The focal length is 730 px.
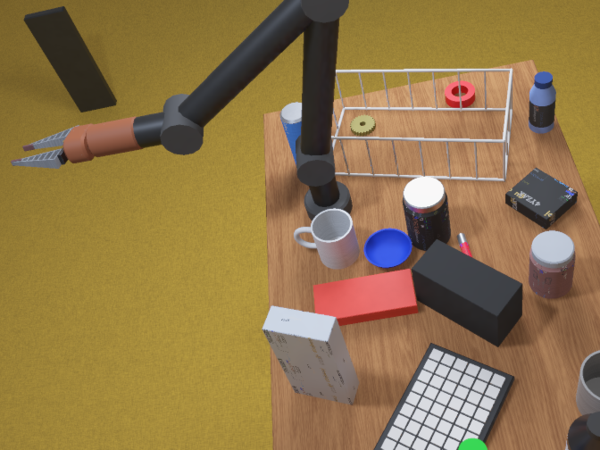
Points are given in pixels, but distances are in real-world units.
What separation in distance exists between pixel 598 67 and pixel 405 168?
166.7cm

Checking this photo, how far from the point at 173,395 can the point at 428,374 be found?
1.316 m

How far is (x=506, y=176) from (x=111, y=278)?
1.655 meters

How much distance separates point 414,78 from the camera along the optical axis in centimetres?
282.7

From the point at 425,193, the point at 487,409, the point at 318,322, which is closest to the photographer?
the point at 318,322

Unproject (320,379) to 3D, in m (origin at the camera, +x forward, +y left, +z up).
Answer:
(1.025, -0.030, -0.218)

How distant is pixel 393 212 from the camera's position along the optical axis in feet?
4.161

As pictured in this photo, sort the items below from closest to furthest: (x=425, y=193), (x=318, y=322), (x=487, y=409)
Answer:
(x=318, y=322) < (x=487, y=409) < (x=425, y=193)

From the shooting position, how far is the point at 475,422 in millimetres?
990

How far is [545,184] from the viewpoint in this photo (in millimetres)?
1198

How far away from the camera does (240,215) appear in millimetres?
2586

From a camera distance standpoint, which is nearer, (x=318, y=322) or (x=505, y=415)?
(x=318, y=322)

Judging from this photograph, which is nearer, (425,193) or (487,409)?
(487,409)

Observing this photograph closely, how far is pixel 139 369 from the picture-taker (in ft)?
7.493

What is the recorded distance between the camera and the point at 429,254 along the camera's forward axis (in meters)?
1.088

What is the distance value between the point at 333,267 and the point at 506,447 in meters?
0.401

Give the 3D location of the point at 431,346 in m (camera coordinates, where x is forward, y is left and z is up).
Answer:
(1.078, -0.196, -0.181)

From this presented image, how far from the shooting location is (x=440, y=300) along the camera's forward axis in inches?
42.84

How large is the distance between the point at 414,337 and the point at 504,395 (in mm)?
162

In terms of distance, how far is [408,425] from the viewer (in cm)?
100.9

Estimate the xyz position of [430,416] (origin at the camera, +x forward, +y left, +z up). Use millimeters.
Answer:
(1010, -182, -267)

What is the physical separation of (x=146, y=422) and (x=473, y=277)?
1414mm
